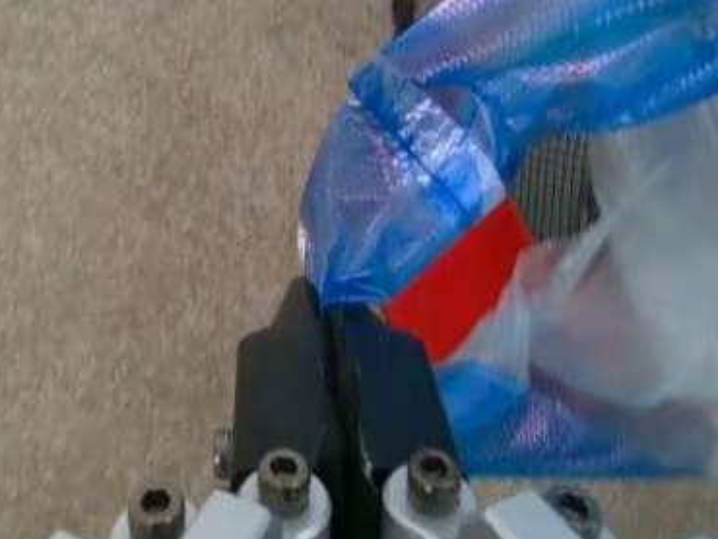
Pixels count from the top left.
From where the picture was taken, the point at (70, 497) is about 0.296 m away.
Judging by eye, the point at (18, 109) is 0.335 m from the camera.
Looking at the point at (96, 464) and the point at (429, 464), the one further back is the point at (96, 464).
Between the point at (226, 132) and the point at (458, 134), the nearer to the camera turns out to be the point at (458, 134).
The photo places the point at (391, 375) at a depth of 0.112 m.
